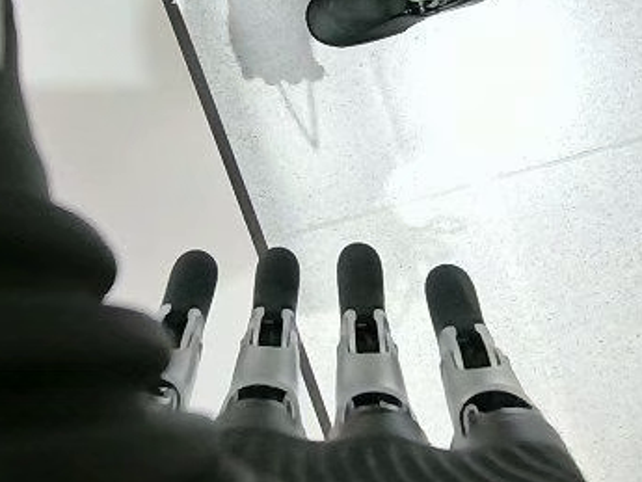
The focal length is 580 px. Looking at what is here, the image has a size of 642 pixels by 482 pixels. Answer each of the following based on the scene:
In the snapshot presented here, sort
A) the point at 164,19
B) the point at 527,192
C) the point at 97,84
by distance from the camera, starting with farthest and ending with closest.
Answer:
the point at 527,192, the point at 164,19, the point at 97,84

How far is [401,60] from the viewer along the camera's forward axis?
20.49 inches

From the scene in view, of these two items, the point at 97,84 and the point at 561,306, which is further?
the point at 561,306

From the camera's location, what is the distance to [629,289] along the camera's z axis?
22.52 inches

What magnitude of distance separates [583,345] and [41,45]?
53.4cm

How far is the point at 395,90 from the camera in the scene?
53.1cm

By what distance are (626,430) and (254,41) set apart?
516mm

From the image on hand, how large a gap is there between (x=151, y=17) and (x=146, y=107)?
0.084 meters

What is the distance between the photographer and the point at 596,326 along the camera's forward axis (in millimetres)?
589

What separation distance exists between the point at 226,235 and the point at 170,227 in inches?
3.14

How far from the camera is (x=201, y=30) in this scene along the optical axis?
53.0 cm

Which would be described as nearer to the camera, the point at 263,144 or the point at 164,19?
the point at 164,19

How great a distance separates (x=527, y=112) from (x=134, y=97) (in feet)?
1.123

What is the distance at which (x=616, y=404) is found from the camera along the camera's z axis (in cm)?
61.4

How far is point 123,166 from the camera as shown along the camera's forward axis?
1.191 feet

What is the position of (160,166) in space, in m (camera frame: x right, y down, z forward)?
(-0.113, -0.053, 0.403)

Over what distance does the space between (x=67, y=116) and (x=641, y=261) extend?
50.2cm

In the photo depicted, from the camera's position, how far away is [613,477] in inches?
25.26

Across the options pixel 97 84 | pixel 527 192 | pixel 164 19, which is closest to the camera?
pixel 97 84

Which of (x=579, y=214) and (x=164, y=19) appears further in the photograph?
(x=579, y=214)

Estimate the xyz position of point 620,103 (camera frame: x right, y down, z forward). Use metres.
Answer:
(0.258, -0.121, 0.513)

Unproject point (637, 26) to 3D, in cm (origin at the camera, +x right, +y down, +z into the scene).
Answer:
(26.4, -18.1, 48.9)

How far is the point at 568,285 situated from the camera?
1.895 ft
